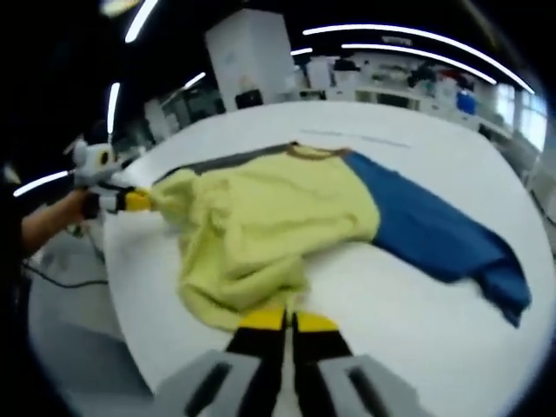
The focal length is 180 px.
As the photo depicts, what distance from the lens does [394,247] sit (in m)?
0.159

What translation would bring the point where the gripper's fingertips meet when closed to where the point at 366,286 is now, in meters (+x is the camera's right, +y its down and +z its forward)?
(0.055, -0.004, 0.003)

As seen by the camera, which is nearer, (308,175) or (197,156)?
(308,175)

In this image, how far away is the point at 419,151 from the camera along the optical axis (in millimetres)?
298

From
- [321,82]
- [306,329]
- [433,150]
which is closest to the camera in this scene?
[306,329]

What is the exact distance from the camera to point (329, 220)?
7.11 inches

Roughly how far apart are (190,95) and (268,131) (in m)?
5.181

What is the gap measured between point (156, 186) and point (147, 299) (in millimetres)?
167

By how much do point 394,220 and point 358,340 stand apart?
0.139 meters

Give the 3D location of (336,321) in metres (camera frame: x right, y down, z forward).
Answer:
(0.039, 0.074, 0.120)

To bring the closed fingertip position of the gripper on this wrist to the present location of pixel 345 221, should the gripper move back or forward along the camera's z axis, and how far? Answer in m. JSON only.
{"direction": "forward", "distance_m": 0.052}

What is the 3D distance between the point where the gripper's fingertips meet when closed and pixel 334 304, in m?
0.029

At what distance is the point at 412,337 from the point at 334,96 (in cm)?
254.4

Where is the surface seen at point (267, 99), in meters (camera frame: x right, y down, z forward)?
(-0.276, -1.948, 2.380)

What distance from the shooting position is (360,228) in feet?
0.569

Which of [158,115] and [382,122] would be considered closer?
[382,122]

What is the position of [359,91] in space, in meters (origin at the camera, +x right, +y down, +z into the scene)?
(0.965, -1.704, 1.758)

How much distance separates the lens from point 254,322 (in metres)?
0.088

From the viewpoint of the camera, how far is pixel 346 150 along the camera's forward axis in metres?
0.321

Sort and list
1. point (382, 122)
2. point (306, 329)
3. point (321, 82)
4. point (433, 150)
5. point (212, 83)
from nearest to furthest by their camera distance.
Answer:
point (306, 329) → point (433, 150) → point (382, 122) → point (321, 82) → point (212, 83)

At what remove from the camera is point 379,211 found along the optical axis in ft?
0.641

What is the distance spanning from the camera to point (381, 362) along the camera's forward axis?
88 mm

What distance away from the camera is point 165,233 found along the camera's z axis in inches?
9.87

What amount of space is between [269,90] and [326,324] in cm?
314.7

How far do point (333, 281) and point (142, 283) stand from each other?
250 millimetres

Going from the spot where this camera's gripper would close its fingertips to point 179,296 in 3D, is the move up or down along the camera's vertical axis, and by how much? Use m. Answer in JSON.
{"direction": "down", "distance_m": 0.026}

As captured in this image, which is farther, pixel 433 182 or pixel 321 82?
pixel 321 82
